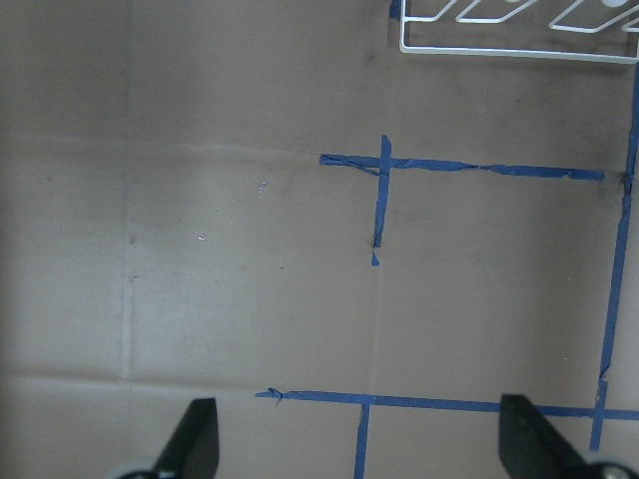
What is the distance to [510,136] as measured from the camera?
0.449 m

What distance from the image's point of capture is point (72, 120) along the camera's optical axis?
0.452 m

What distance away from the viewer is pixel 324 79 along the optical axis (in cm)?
44.6

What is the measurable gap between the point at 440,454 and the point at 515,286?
19.1 centimetres

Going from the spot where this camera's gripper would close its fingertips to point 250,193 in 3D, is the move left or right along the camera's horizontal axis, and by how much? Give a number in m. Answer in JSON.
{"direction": "left", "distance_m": 0.082}

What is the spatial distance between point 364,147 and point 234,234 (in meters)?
0.155

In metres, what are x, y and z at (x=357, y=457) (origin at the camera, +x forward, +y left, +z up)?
(0.484, -0.038, -0.228)

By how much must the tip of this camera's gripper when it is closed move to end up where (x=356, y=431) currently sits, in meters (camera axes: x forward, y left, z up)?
(0.321, -0.025, -0.141)

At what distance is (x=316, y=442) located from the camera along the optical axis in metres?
0.483

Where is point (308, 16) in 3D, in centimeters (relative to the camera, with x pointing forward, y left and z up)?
(44.0, 1.3, 21.2)

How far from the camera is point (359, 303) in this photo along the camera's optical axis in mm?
467

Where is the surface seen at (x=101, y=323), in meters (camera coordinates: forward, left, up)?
(0.473, 0.224, -0.086)

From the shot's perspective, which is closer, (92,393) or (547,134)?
(547,134)

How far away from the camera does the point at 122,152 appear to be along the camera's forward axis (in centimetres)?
45.5

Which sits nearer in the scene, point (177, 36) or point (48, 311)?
point (177, 36)

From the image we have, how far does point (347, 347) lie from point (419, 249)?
123 millimetres

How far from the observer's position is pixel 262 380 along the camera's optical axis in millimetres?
477

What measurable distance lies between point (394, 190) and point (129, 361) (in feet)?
1.054

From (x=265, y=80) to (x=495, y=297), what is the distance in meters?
0.312

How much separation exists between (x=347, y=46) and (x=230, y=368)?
340 mm

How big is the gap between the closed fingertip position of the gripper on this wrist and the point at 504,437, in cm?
4.8

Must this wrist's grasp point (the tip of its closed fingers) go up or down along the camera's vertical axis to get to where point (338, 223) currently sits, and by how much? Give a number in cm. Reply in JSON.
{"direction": "up", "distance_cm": 7.4}

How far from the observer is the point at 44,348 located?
0.476 metres

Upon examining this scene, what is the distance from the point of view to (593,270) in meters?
0.461
